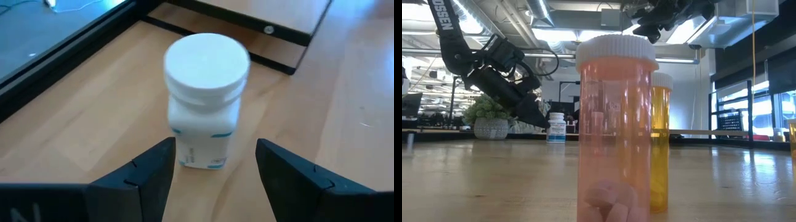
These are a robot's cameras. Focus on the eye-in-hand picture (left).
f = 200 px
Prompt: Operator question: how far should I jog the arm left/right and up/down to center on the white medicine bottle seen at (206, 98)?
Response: left 1 cm, up 3 cm

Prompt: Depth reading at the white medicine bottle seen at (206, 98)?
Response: 8 cm

